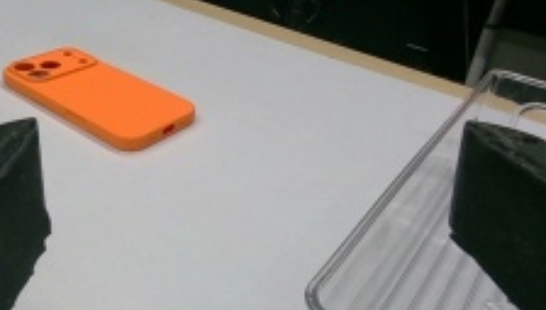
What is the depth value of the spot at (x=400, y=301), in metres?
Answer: ~0.269 m
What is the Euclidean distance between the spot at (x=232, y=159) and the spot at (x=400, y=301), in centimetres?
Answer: ~13.9 cm
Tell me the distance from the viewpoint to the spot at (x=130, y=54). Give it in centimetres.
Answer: ~47.7 cm
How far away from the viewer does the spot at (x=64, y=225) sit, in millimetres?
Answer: ~273 mm
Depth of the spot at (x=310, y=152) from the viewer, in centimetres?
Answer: ~37.5 cm
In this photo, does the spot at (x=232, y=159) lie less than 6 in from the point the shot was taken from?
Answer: no
